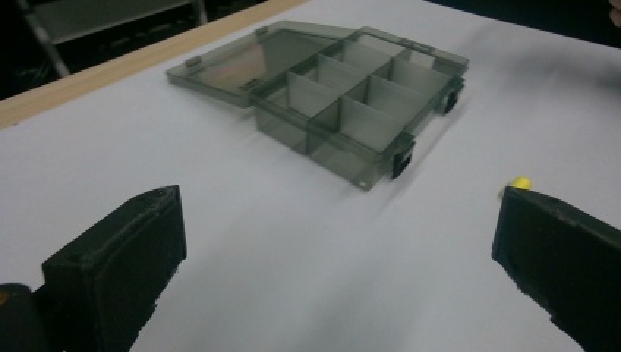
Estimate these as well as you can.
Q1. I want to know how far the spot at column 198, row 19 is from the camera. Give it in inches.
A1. 72.3 inches

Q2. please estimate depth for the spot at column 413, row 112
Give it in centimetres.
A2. 29.7 centimetres

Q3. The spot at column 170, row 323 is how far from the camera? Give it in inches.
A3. 7.4 inches

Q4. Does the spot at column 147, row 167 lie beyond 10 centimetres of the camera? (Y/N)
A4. Y

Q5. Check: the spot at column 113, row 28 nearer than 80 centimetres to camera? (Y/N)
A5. N

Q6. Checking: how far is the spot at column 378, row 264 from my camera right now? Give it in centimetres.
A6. 21.9 centimetres

